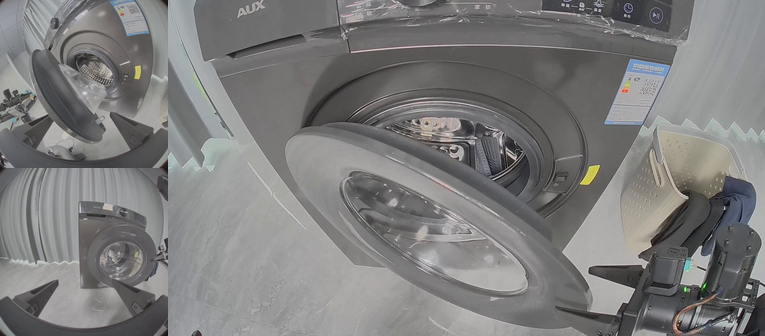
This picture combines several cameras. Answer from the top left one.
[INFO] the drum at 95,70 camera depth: 24 in.
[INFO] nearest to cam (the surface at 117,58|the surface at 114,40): The surface at 114,40.
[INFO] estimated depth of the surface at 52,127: 27 in.
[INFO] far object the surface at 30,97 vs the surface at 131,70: The surface at 30,97.
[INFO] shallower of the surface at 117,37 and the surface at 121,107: The surface at 117,37.
